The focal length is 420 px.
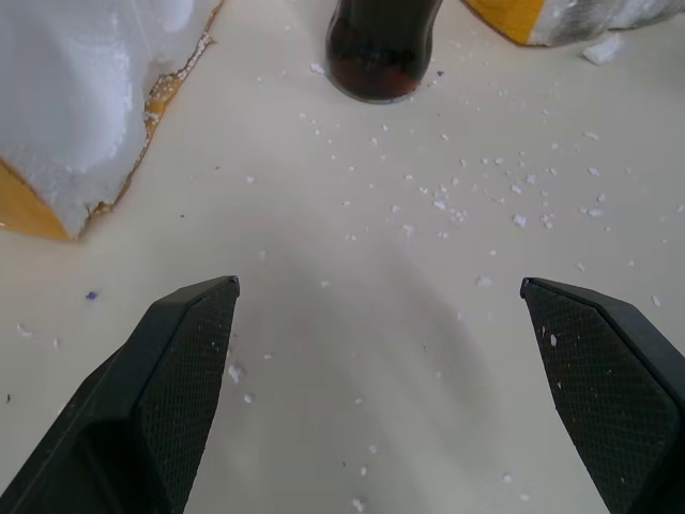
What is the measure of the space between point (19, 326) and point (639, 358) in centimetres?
17.8

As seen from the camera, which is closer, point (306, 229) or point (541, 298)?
point (541, 298)

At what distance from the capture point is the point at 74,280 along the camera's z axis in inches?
6.20

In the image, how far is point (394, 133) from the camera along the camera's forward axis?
8.40 inches

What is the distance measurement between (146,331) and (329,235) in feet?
0.370

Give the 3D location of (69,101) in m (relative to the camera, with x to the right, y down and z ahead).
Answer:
(-0.097, -0.056, 0.150)

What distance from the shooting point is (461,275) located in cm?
17.4

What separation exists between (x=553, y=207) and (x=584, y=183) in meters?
0.027

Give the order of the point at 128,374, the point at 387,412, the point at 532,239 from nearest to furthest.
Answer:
the point at 128,374
the point at 387,412
the point at 532,239

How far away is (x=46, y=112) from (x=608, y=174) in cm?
24.7

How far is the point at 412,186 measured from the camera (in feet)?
0.642

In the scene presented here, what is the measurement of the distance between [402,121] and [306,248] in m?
0.093

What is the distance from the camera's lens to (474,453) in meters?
0.140

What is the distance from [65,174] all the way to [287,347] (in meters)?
0.102

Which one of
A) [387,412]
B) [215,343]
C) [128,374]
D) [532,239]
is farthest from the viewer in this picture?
[532,239]

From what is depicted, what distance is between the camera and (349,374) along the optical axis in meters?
0.149

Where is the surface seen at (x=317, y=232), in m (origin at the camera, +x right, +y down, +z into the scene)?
(-0.010, -0.011, 0.177)

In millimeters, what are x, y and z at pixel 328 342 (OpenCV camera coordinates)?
(-5, 30, 154)

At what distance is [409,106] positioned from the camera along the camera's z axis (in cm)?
22.5

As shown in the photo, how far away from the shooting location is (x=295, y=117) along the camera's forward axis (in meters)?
0.212

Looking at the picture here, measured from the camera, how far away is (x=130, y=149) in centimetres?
18.5

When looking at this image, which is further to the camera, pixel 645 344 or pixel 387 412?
pixel 387 412

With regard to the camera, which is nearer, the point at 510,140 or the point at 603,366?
the point at 603,366
